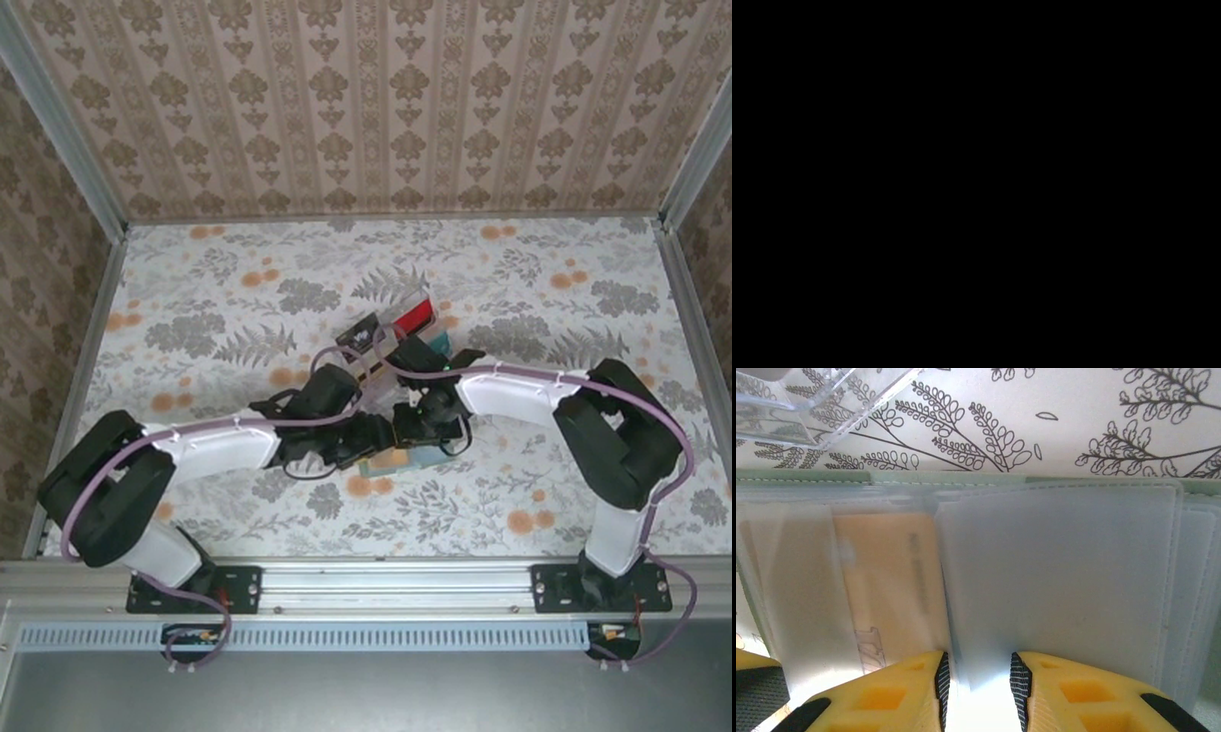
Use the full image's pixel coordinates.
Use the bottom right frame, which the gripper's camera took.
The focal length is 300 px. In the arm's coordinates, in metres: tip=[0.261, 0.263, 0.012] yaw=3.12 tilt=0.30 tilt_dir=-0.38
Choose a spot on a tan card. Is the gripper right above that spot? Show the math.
Tan card: at (887, 573)
Spot straight below the gripper: (984, 662)
Error right in the image ≈ -0.025 m
Error up in the image ≈ 0.031 m
Image right, in the arm's axes = (cos(yaw), sin(yaw)) = (cos(3.12), sin(3.12)) = (-1.000, 0.022)
Image up, in the arm's axes = (-sin(yaw), cos(yaw)) = (-0.022, -1.000)
Move = error right × image right + error up × image up = -0.025 × (-1.000, 0.022) + 0.031 × (-0.022, -1.000) = (0.024, -0.032) m
New position = tip + move = (0.261, 0.263) + (0.024, -0.032) = (0.285, 0.231) m
Length of the move = √(0.024² + (-0.032)²) = 0.040 m
Lined up (within 0.02 m)? 0.040 ≥ 0.02, so no
